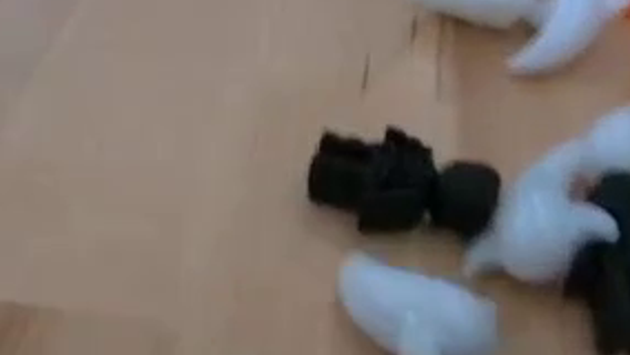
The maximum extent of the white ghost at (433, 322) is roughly 3 cm.
